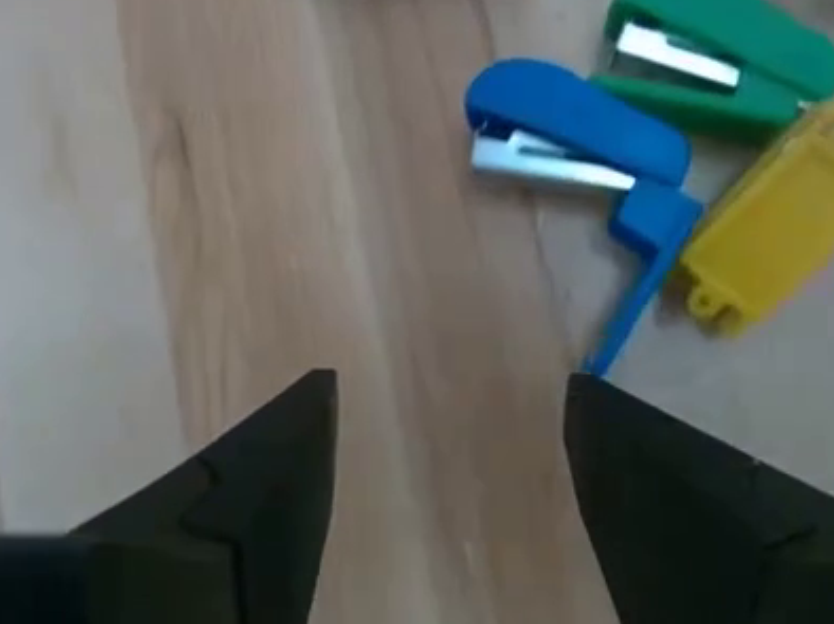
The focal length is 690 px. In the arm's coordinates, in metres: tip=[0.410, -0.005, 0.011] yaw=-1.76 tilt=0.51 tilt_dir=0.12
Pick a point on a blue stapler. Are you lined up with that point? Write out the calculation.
Blue stapler: pixel (559, 134)
Spot straight below the gripper: (462, 393)
Gap right in the image ≈ 0.018 m
Gap up in the image ≈ 0.044 m
Image right, in the arm's axes = (cos(yaw), sin(yaw)) = (cos(-1.76), sin(-1.76)) = (-0.188, -0.982)
Image up, in the arm's axes = (-sin(yaw), cos(yaw)) = (0.982, -0.188)
Move = gap right × image right + gap up × image up = 0.018 × (-0.188, -0.982) + 0.044 × (0.982, -0.188) = (0.040, -0.026) m
New position = tip + move = (0.410, -0.005) + (0.040, -0.026) = (0.450, -0.031) m
Distance to move = √(0.040² + (-0.026)²) = 0.048 m
Lined up (within 0.02 m)? 0.048 ≥ 0.02, so no
